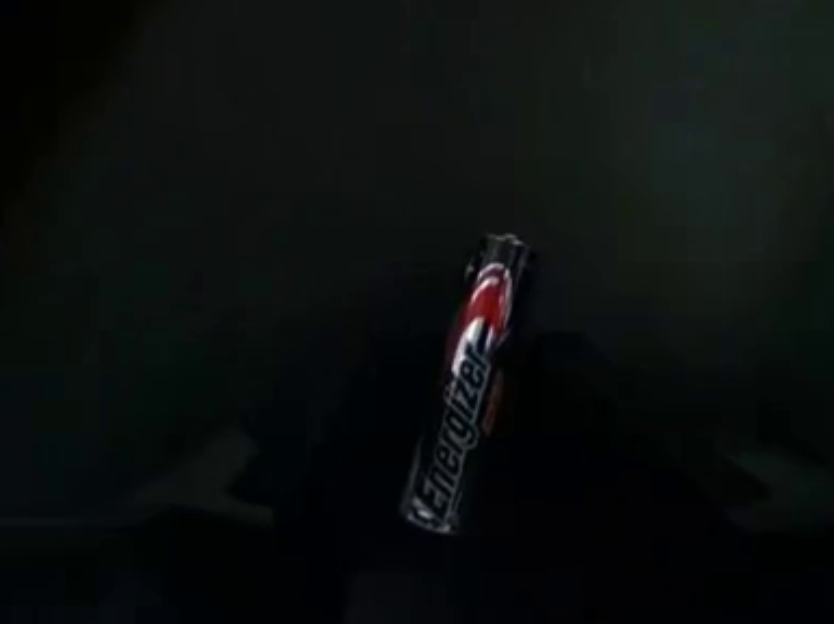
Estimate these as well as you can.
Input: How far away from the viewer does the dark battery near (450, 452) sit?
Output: 97 millimetres
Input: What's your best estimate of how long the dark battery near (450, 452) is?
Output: 43 millimetres
